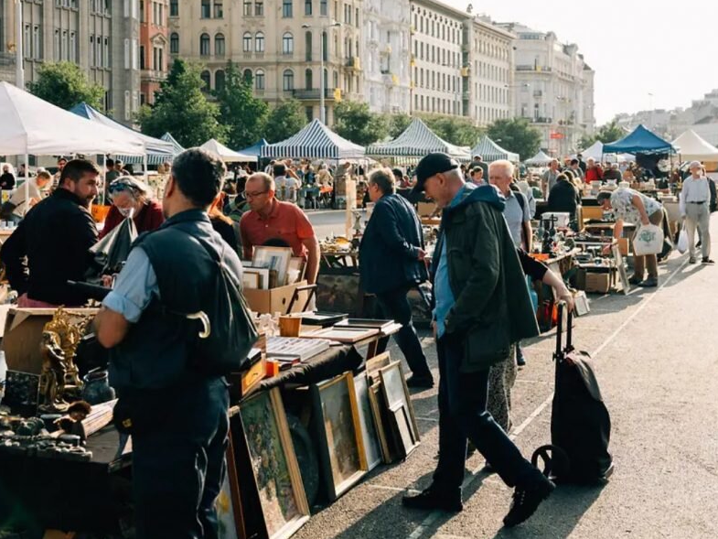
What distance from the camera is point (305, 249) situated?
9.74 metres

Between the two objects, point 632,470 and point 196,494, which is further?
point 632,470

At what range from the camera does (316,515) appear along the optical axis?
21.5 ft

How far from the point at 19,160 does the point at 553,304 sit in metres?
50.5

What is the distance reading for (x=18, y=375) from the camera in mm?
5634

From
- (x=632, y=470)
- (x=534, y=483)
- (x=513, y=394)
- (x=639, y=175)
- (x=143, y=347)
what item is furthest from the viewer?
(x=639, y=175)

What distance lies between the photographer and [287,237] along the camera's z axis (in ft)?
31.7

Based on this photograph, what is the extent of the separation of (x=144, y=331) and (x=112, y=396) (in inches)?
60.0

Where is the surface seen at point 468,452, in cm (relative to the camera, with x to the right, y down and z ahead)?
(72, 120, 797)

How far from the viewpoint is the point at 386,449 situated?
301 inches

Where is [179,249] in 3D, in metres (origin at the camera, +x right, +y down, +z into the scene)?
(-0.66, -0.07, 4.42)

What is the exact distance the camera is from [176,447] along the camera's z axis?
14.7 feet

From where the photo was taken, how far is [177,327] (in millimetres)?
4429

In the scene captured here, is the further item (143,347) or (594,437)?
(594,437)

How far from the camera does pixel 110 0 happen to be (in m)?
72.6

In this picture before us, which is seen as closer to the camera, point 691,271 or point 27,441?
point 27,441

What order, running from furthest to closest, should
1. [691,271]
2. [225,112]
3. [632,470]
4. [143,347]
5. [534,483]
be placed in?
1. [225,112]
2. [691,271]
3. [632,470]
4. [534,483]
5. [143,347]

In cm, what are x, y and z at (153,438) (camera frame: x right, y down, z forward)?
(-76, 63, 449)

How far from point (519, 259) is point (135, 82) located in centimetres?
7013

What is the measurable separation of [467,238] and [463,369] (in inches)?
26.6

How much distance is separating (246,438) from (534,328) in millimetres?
1656

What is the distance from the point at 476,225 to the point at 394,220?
11.3 ft

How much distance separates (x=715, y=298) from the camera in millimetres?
16843
